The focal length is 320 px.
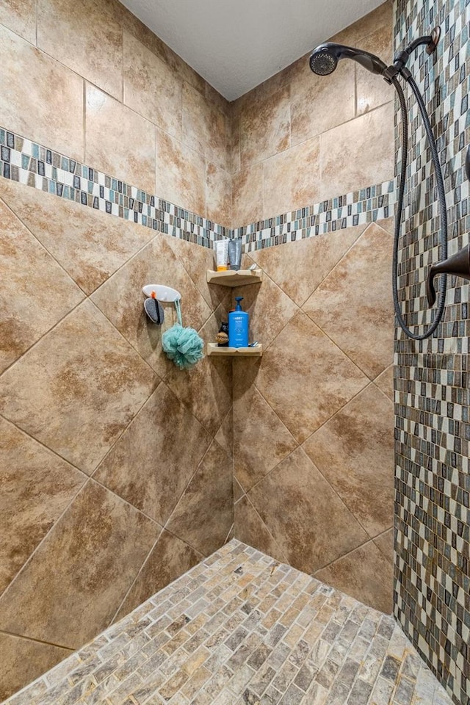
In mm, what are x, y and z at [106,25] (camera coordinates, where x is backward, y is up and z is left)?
(-1197, 1215, 479)

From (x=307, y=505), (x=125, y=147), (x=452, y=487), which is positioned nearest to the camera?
(x=452, y=487)

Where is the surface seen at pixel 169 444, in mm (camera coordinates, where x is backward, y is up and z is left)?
(-1415, -404, 288)

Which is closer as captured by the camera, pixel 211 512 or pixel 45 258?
pixel 45 258

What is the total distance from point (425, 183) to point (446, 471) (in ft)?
3.01

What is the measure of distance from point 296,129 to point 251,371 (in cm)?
117

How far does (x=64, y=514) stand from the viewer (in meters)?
1.08

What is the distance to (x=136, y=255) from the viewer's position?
1.28 meters

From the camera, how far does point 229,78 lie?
5.26 feet

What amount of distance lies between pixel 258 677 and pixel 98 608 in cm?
60

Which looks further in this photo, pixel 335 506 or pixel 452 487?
pixel 335 506

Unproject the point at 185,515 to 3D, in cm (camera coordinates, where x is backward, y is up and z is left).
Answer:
(-149, -75, 23)

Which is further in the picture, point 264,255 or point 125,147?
point 264,255

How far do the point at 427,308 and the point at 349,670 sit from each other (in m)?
1.18

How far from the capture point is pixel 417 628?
109 cm

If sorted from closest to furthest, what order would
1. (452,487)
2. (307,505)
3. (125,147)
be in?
(452,487) → (125,147) → (307,505)

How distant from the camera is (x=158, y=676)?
39.8 inches

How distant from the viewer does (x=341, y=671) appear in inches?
40.4

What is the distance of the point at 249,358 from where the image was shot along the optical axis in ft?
5.51

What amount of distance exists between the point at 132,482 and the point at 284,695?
81 centimetres

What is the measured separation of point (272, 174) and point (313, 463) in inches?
54.7

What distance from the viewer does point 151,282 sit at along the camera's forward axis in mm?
1336

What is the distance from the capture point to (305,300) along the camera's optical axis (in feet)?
4.79
